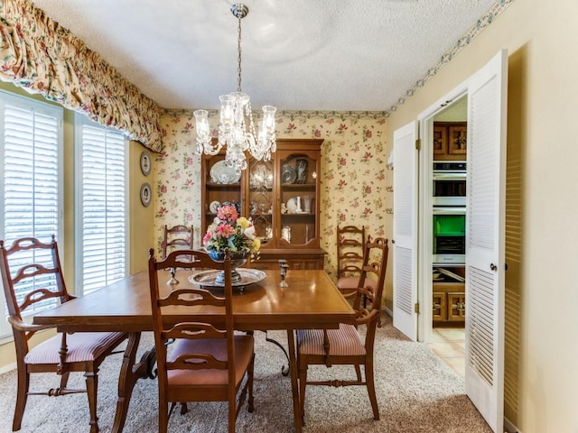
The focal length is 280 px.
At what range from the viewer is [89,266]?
8.85ft

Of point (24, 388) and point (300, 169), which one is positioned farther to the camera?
point (300, 169)

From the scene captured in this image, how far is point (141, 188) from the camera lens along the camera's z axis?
3340 millimetres

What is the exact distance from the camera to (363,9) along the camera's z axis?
179 centimetres

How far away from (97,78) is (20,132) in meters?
0.72

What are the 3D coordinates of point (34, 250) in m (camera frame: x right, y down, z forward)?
(-2.04, 0.27, 2.25)

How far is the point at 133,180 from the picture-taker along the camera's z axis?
3.16 metres

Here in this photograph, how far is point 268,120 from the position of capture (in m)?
2.08

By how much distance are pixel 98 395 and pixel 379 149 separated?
3.76 m

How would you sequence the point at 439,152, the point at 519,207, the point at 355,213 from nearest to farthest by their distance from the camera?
the point at 519,207 < the point at 439,152 < the point at 355,213

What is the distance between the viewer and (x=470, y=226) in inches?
73.2

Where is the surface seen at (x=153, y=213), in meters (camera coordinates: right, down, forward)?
(-1.76, -0.04, 3.66)

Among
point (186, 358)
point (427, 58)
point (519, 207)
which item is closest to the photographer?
point (186, 358)

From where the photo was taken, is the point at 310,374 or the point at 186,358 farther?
the point at 310,374

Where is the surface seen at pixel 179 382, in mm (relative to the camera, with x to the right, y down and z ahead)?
(-526, 799, 1344)

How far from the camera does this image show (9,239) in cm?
212

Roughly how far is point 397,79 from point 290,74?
42.3 inches

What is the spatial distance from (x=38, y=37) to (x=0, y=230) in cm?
139

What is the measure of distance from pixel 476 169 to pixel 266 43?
5.75 feet

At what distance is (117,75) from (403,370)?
3644 mm

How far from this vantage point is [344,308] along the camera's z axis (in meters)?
1.45

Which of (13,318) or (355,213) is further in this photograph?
(355,213)

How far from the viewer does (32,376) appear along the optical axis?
2.16 metres
